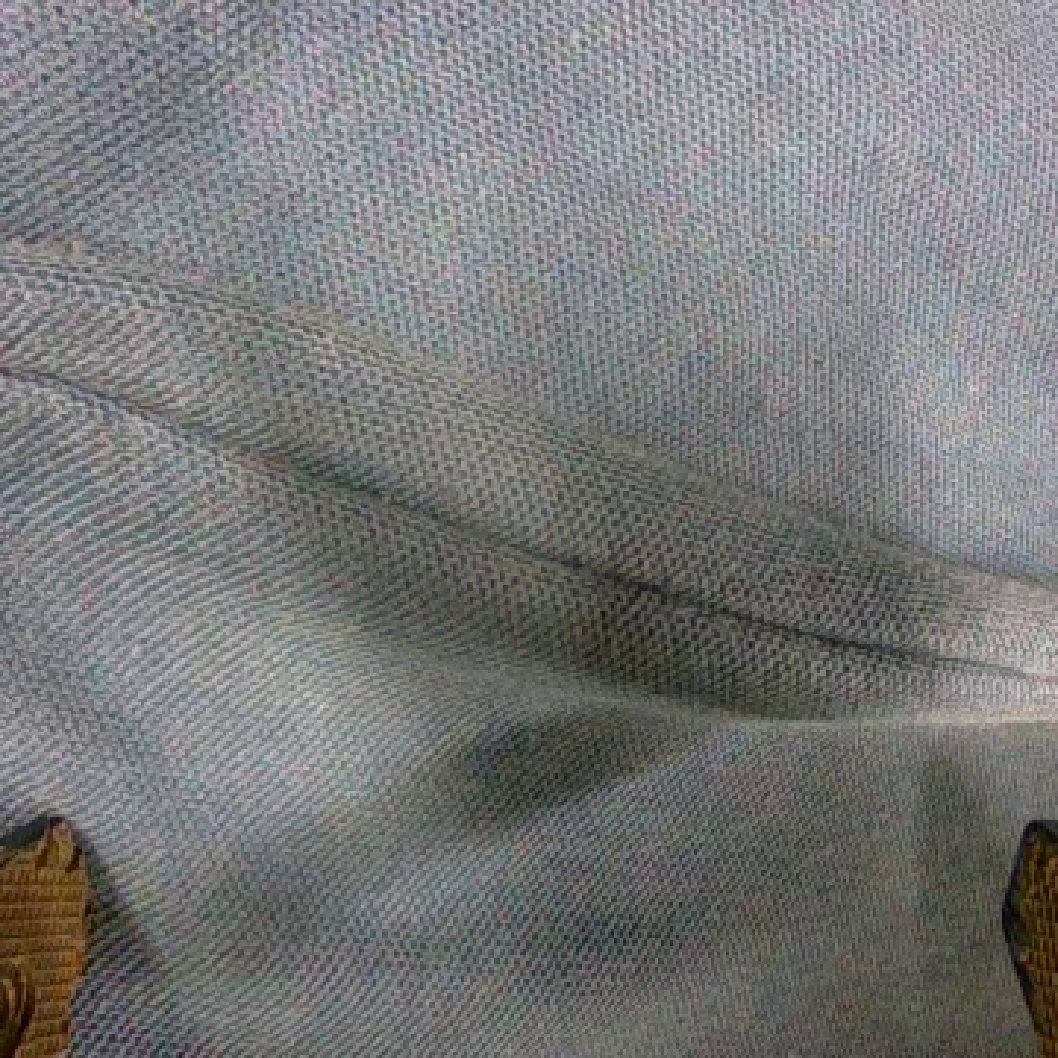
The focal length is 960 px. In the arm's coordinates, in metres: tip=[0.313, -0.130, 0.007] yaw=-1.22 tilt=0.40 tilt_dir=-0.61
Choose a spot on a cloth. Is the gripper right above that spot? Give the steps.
Cloth: at (556, 468)
Spot straight below the gripper: (493, 782)
Offset right in the image ≈ 0.007 m
Offset up in the image ≈ 0.038 m
Image right, in the arm's axes = (cos(yaw), sin(yaw)) = (cos(-1.22), sin(-1.22)) = (0.344, -0.939)
Image up, in the arm's axes = (-sin(yaw), cos(yaw)) = (0.939, 0.344)
Move = offset right × image right + offset up × image up = 0.007 × (0.344, -0.939) + 0.038 × (0.939, 0.344) = (0.038, 0.006) m
New position = tip + move = (0.313, -0.130) + (0.038, 0.006) = (0.351, -0.124) m
Distance to move = √(0.038² + 0.006²) = 0.038 m
Lined up (within 0.02 m)? 0.038 ≥ 0.02, so no
